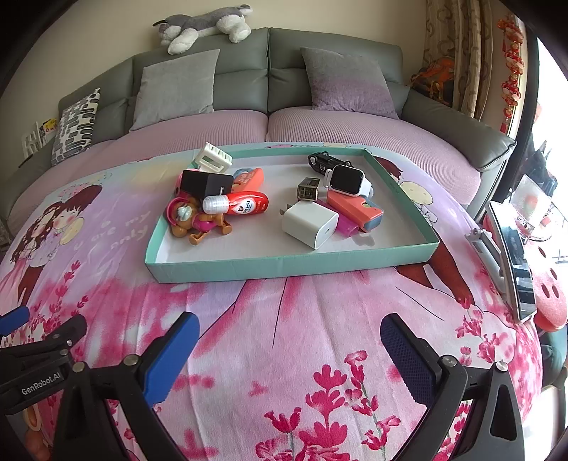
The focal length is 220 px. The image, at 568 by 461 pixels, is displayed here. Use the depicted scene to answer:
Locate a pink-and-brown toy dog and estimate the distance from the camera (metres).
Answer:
(193,221), 0.216 metres

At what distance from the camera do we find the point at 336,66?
26.96 inches

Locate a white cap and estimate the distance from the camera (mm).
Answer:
[216, 205], 205 mm

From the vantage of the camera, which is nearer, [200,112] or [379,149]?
[379,149]

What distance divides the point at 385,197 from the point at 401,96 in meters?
1.06

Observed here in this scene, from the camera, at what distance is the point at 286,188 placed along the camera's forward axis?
0.954 feet

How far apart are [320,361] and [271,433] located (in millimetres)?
64

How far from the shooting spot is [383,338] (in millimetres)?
99

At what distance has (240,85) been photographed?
78.6 centimetres

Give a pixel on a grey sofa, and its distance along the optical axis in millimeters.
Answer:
(269, 82), 821 millimeters

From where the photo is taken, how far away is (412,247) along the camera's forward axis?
183 mm

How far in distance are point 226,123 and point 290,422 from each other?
2.383 feet

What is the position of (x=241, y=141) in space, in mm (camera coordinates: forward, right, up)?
(505, -119, 281)

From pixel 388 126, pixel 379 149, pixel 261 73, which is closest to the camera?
pixel 379 149

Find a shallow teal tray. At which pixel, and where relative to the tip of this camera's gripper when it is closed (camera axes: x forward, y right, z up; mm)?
(284,264), offset (52, -4, 25)

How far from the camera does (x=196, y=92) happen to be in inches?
26.87

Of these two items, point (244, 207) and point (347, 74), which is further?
point (347, 74)

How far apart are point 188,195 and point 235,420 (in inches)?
8.86

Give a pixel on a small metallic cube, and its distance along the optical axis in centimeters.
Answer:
(306,189), 22.0 centimeters

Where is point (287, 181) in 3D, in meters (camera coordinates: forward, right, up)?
(0.303, -0.001, 0.099)

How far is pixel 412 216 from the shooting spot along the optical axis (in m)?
0.23

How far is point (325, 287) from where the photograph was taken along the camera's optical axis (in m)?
0.19

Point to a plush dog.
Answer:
(206, 25)
